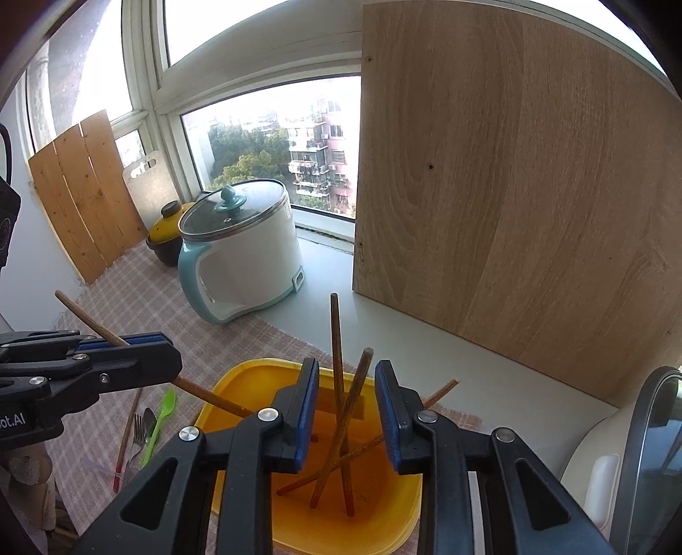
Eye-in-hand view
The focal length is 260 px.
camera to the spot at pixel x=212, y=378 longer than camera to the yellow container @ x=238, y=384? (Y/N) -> Y
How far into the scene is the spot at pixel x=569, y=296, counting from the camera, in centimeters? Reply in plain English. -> 21.2 cm from the camera.
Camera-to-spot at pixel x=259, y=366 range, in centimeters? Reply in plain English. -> About 17.2 cm from the camera.
